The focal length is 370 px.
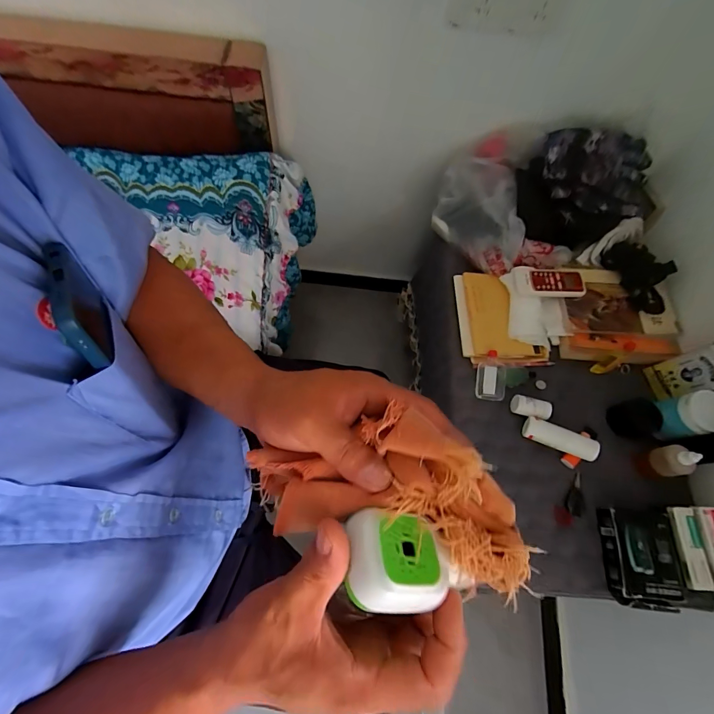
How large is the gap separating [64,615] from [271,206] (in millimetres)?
696

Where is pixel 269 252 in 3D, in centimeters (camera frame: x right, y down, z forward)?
(-18.0, -21.2, 75.0)

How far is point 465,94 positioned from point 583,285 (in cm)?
44.9

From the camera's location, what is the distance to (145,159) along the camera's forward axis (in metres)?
0.76

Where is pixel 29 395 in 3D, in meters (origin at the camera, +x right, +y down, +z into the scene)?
(-0.173, 0.020, 0.186)

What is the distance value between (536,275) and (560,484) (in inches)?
15.07

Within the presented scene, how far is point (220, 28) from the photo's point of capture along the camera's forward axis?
2.016 ft

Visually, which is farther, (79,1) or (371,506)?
(79,1)

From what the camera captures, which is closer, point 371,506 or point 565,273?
point 371,506

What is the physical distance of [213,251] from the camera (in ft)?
2.40

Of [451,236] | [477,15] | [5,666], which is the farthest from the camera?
[451,236]

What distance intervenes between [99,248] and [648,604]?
0.81 meters

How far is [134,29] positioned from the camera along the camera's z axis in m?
0.66

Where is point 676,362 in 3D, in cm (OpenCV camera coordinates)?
(56.0, 1.2, 67.1)

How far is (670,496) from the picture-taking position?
2.040ft

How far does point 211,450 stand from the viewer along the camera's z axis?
1.247ft

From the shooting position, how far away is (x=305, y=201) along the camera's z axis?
3.064ft

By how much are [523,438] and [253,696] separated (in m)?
0.59

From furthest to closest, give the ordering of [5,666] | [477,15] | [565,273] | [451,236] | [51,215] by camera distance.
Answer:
[451,236] > [565,273] > [477,15] > [51,215] > [5,666]

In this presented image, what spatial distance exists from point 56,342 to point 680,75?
3.104 ft

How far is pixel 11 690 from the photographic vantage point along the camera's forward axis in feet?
0.62

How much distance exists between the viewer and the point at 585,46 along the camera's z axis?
25.26 inches

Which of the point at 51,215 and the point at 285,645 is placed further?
the point at 51,215
